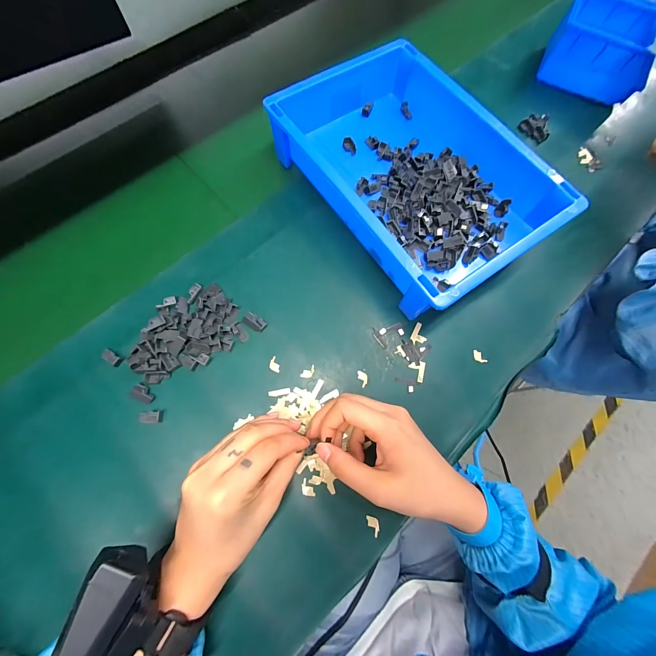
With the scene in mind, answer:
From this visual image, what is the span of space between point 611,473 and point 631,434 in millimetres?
155

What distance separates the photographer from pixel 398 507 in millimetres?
223

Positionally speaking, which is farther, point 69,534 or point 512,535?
point 69,534

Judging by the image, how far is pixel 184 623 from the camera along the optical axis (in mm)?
195

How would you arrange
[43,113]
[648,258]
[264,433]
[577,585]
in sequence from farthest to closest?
[43,113] > [648,258] > [577,585] > [264,433]

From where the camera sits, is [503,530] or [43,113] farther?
[43,113]

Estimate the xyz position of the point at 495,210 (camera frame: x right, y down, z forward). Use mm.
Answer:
(204, -144, 352)

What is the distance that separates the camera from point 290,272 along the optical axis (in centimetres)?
33.2

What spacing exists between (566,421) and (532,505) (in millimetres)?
304

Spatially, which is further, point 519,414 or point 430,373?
point 519,414

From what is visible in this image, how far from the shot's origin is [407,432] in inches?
9.30

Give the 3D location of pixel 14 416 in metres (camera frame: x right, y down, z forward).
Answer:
(-0.320, 0.090, 0.294)

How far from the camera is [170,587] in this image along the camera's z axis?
203 mm

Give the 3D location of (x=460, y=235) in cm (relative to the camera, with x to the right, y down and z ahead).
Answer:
(15.0, -10.5, 32.7)

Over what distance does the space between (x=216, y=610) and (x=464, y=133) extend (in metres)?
0.57

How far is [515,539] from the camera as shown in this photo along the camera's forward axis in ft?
0.76

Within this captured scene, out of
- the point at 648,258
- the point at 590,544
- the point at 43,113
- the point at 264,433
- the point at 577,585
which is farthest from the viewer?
the point at 590,544

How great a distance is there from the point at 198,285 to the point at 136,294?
69mm

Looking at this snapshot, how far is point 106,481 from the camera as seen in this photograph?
0.28 meters

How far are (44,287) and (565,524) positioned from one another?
4.474ft

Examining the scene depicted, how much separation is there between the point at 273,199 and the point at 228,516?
33.6 cm

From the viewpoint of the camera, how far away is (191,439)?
0.931ft

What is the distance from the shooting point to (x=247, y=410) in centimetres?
28.8
